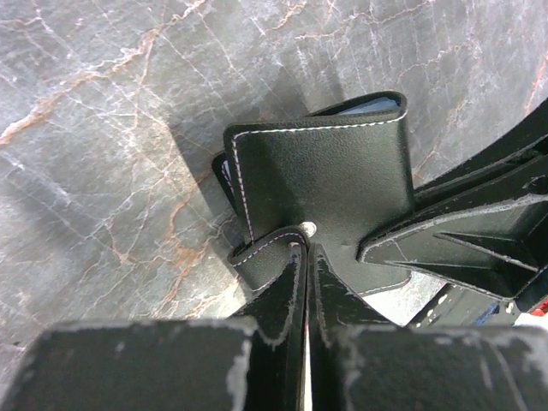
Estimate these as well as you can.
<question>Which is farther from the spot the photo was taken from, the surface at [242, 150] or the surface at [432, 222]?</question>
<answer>The surface at [432, 222]</answer>
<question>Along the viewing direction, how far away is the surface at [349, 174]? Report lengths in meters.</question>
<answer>0.136 m</answer>
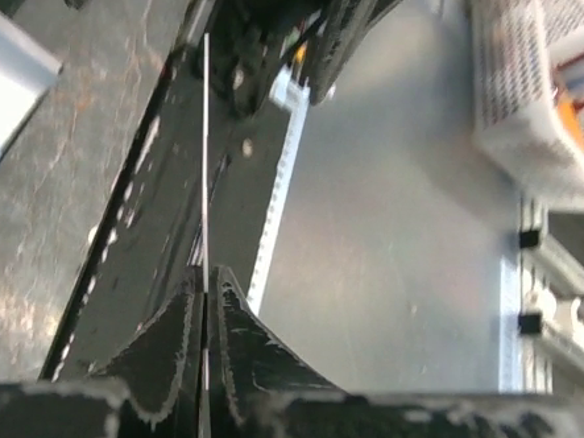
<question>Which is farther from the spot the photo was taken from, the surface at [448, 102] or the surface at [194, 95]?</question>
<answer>The surface at [448, 102]</answer>
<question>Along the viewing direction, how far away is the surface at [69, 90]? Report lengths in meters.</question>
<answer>0.342 m</answer>
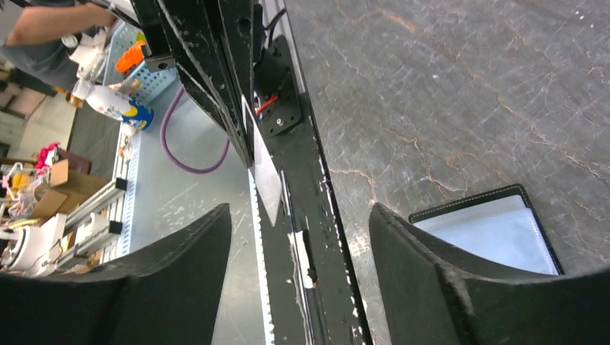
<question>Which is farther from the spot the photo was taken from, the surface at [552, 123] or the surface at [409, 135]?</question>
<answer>The surface at [409, 135]</answer>
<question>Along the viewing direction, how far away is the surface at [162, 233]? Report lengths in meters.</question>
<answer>0.574 m</answer>
